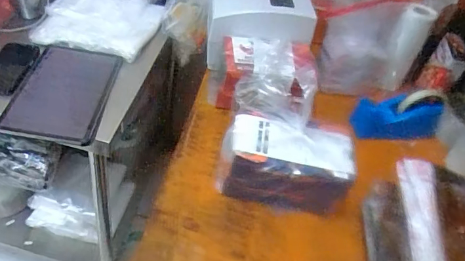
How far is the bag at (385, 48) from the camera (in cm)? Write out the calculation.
Edge pixels: (321, 44), (424, 44)
True size ≈ 21.8 cm
Size in pixels = 424 − 321 = 103 px
Focal length ≈ 400 px
Distance = focal length × true size / size in pixels = 400 × 21.8 / 103 = 84.7 cm
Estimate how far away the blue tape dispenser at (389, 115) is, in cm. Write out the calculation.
Edge pixels: (349, 116), (440, 116)
True size ≈ 18.5 cm
Size in pixels = 440 − 349 = 91 px
Distance = focal length × true size / size in pixels = 400 × 18.5 / 91 = 81.3 cm
